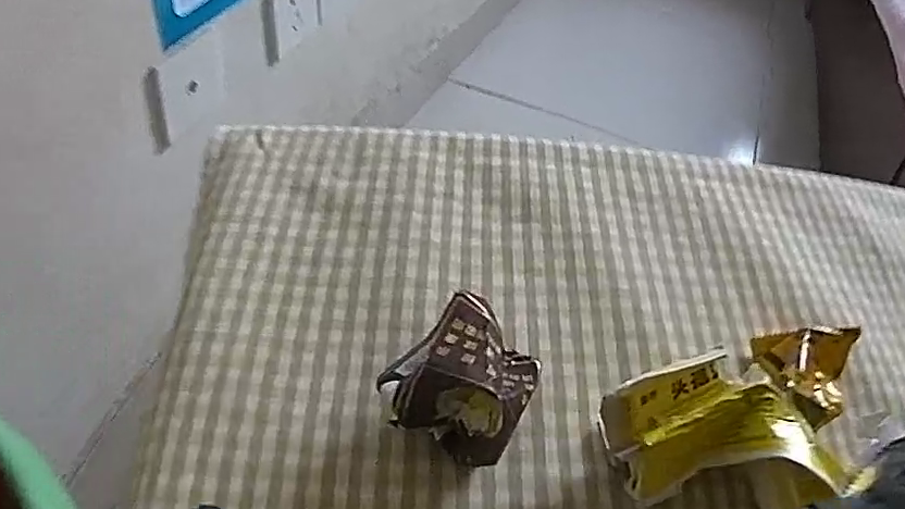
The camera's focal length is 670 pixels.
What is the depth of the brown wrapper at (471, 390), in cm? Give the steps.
Actual size: about 4.8 cm
Endpoints: (418, 342), (515, 430)
Size in pixels = sqrt((515 - 418)^2 + (430 - 342)^2) = 131 px
Distance = focal length * actual size / size in pixels = 670 * 4.8 / 131 = 24.5 cm
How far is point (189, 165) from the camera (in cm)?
60.1
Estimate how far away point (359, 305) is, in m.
0.29
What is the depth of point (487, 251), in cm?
32.6
